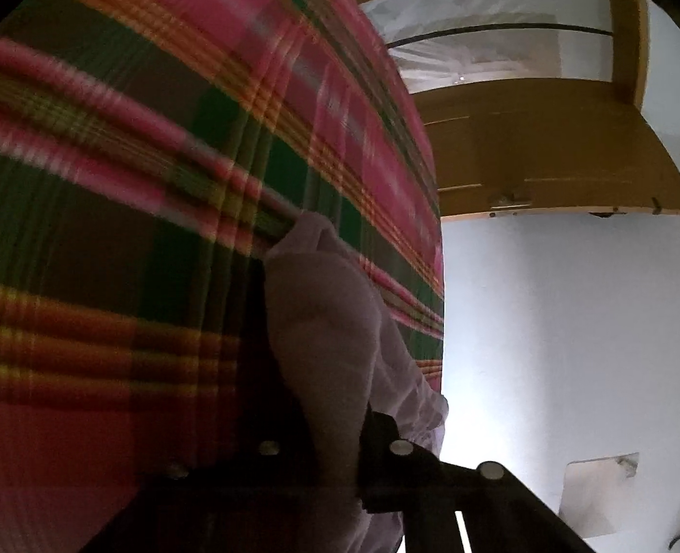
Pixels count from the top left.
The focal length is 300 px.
Question: Which is nearest the camera out of the wooden door near <555, 150> and the surface at <332, 176>?
Answer: surface at <332, 176>

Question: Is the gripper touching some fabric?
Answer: Yes, a plain cloth is held at the gripper.

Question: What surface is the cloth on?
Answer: A colourful plaid bedspread

Question: depth of the bedspread near <121, 189>
In cm, please. Digits only.
Answer: 7.8

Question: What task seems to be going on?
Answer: The gripper seems to be handling a plain cloth, perhaps to fold or move it.

